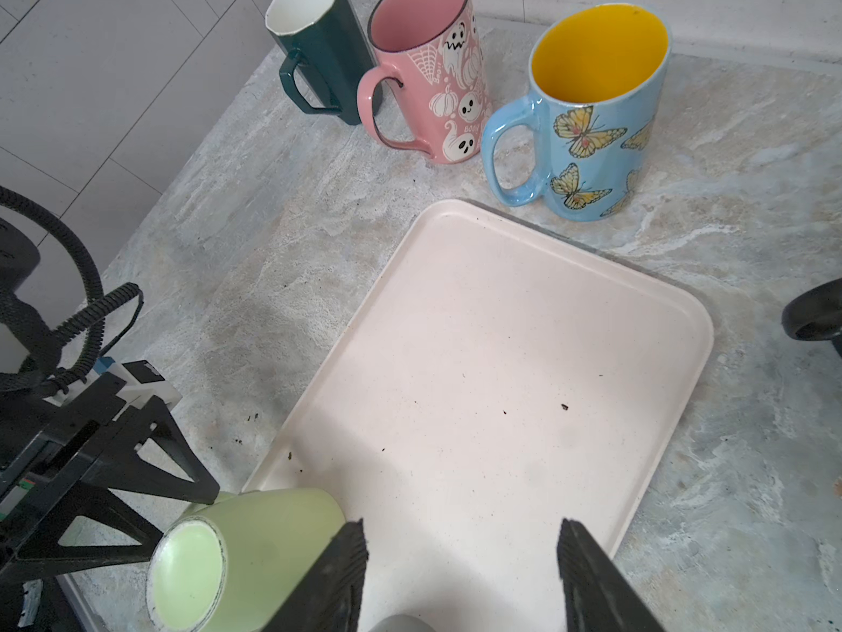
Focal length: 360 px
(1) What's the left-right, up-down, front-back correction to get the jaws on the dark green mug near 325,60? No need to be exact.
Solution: 5 inches to the left, 6 inches up, 15 inches forward
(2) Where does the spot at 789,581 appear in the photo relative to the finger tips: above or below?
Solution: below
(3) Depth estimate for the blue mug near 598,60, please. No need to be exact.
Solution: around 10 inches
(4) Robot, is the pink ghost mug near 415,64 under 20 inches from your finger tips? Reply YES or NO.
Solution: YES
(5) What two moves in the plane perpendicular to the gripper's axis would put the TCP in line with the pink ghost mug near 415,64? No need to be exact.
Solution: 1 inch to the left, 5 inches up
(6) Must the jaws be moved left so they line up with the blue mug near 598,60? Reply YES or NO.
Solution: NO
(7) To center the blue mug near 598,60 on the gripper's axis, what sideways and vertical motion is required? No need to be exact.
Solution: 4 inches to the right, 5 inches up
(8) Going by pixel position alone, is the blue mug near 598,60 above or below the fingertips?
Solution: above
